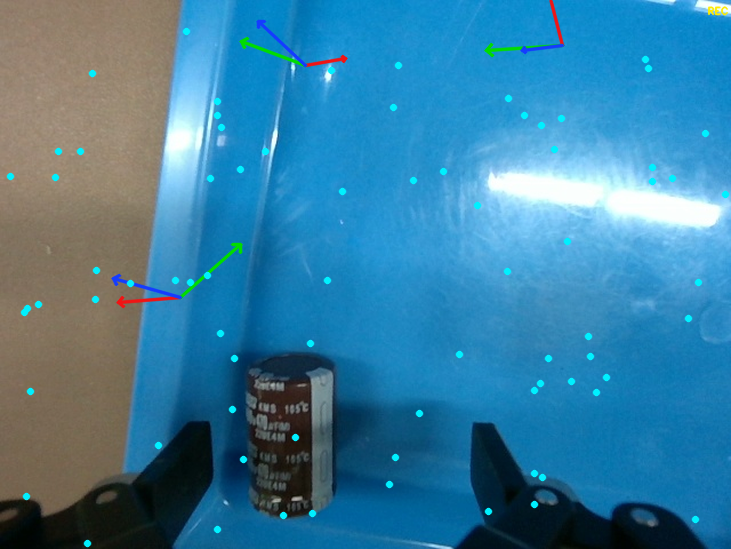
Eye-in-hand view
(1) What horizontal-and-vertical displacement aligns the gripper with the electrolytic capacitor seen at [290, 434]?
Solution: 0.5 inches to the left; 0.7 inches up
